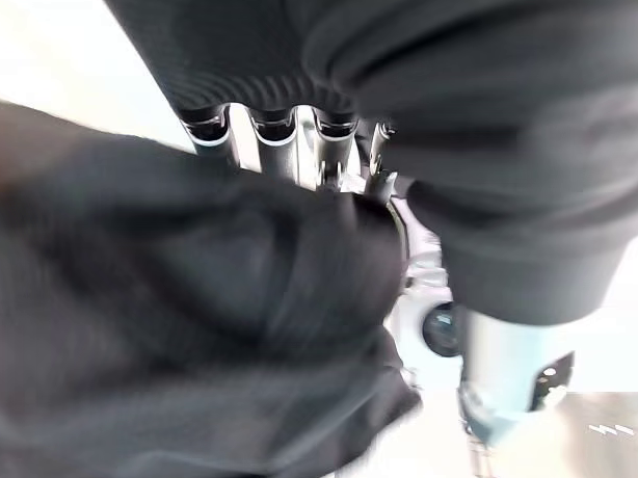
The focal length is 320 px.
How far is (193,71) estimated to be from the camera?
9.0 cm

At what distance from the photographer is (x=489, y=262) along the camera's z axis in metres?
0.097

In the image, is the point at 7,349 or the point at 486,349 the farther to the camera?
the point at 486,349

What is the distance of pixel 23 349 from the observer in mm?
105

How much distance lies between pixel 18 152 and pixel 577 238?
0.634 feet

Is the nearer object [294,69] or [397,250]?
[294,69]

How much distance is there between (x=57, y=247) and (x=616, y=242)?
171mm

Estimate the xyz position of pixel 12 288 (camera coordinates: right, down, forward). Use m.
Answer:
(-0.101, 0.016, 0.107)

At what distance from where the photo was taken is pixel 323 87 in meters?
0.090

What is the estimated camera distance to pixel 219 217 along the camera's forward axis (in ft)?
0.389

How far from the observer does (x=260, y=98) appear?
0.316ft

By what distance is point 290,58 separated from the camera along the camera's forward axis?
0.266 feet

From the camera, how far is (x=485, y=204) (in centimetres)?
8.7

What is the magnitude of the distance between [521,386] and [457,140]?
13.9 cm

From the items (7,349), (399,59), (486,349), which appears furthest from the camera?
(486,349)

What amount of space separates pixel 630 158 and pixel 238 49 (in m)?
0.091

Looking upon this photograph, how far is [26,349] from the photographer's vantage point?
0.346ft

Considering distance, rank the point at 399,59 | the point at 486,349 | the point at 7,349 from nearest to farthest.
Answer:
the point at 399,59, the point at 7,349, the point at 486,349

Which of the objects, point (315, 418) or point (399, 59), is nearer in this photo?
point (399, 59)

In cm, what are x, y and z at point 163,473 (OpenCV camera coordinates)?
(-7.8, 11.7, 15.5)

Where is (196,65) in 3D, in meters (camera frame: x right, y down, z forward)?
(-0.032, -0.045, 0.089)

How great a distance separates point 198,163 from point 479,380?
0.171 metres

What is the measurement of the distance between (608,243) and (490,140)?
0.045m
